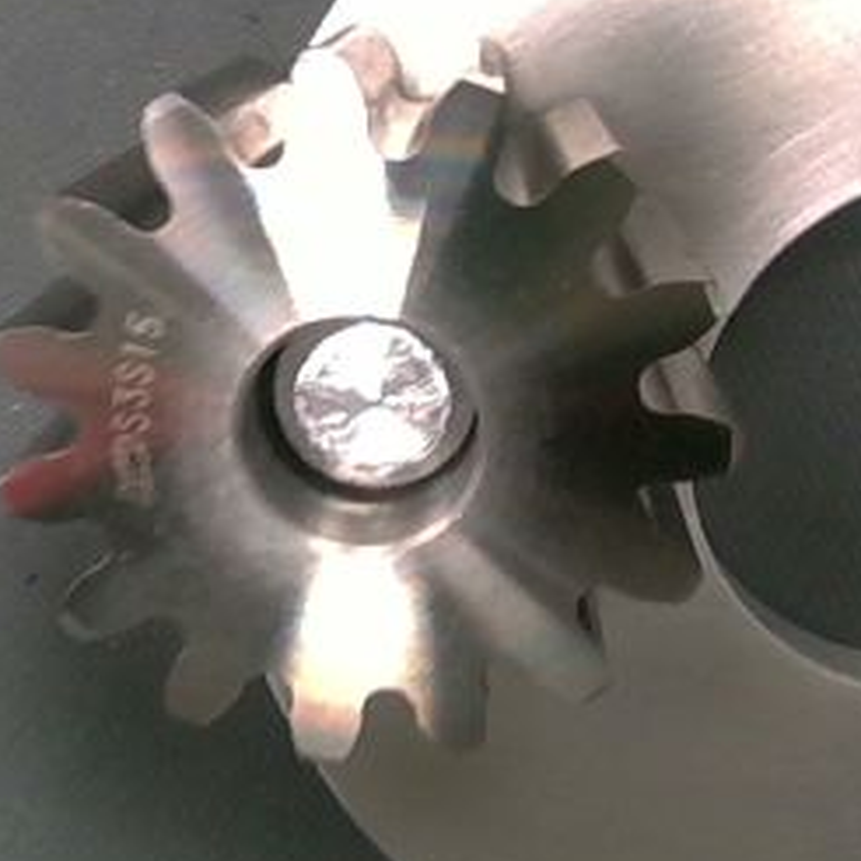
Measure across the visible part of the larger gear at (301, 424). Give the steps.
True size ~ 4.8 cm
Edge pixels: (31, 515), (705, 290)
Size in pixels = sqrt((705 - 31)**2 + (515 - 290)**2) = 711 px
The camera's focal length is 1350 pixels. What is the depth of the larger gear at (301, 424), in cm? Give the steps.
Depth = focal length * true size / size in pixels = 1350 * 4.8 / 711 = 9.1 cm
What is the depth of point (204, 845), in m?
0.144
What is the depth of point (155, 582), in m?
0.093
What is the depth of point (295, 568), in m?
0.093
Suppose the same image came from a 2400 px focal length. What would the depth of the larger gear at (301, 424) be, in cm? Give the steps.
Depth = focal length * true size / size in pixels = 2400 * 4.8 / 711 = 16.2 cm
